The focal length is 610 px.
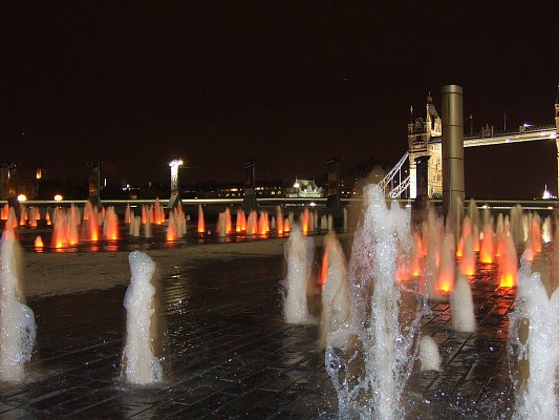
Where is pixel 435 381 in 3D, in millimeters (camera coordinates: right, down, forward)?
(1142, 1253, 4479)

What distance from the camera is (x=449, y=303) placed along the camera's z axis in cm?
772

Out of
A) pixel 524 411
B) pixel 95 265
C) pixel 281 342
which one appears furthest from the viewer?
pixel 95 265

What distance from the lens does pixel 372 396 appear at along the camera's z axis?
4.17 meters

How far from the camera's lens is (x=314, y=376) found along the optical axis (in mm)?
4630

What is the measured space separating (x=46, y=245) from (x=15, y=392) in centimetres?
1250

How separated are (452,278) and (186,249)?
744 cm

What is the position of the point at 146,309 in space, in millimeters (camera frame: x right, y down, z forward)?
(-1086, 808, 4993)

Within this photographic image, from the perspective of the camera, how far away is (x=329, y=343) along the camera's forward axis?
501 cm

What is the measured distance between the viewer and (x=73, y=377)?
4.61 meters

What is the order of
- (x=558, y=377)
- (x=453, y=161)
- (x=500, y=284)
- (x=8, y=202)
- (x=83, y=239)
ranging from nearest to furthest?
(x=558, y=377) < (x=500, y=284) < (x=453, y=161) < (x=83, y=239) < (x=8, y=202)

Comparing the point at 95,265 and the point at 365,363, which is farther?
the point at 95,265

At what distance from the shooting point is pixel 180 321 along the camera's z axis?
21.8 feet

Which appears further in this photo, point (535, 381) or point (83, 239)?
point (83, 239)

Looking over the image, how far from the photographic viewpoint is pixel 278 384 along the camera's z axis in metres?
4.43

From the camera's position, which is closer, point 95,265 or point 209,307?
point 209,307

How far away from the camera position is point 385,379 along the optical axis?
4350mm

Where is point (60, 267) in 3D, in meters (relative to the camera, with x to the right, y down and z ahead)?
(-4.07, 1.06, 11.36)

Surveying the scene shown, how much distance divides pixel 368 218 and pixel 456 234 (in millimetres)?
9208

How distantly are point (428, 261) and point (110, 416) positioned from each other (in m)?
7.17

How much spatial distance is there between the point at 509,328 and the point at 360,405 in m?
2.84

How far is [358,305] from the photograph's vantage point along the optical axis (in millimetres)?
7534

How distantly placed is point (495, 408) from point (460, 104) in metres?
11.5
